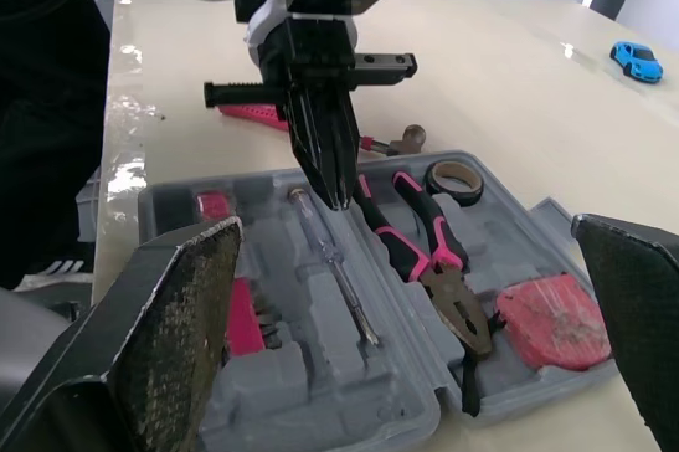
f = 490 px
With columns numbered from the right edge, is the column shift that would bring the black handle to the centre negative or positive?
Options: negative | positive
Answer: positive
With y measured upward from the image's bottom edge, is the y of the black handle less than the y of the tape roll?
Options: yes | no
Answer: yes
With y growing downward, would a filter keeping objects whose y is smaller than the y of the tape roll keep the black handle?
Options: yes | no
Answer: no
